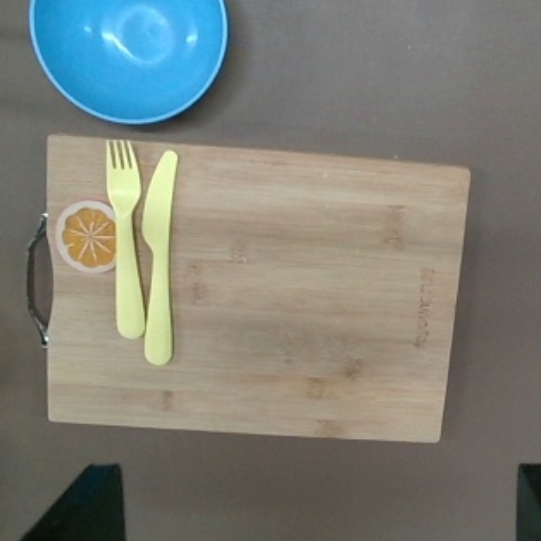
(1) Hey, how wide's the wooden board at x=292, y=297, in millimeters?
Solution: 325 mm
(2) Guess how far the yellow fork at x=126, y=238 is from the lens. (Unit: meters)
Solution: 0.521 m
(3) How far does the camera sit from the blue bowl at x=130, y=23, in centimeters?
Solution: 49.8 cm
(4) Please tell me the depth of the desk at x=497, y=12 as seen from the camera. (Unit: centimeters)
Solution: 52.5 cm
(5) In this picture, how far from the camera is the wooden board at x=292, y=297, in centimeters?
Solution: 54.5 cm
